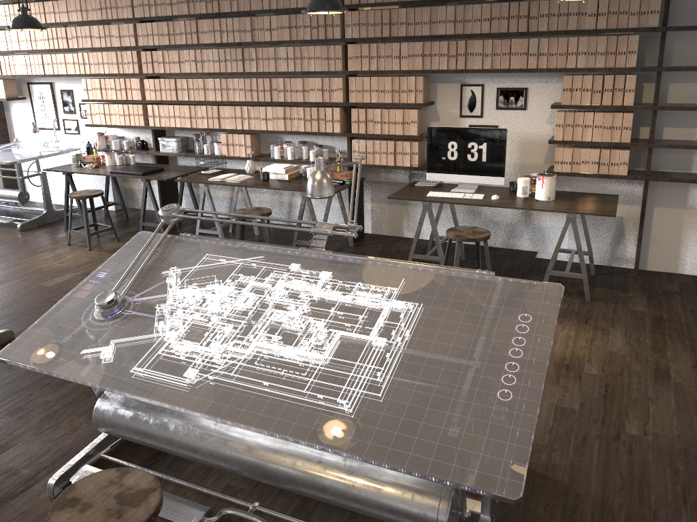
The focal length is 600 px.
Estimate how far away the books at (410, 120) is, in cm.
528.0
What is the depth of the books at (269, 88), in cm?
577.1
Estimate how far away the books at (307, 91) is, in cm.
560.1
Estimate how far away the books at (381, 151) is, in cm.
547.4
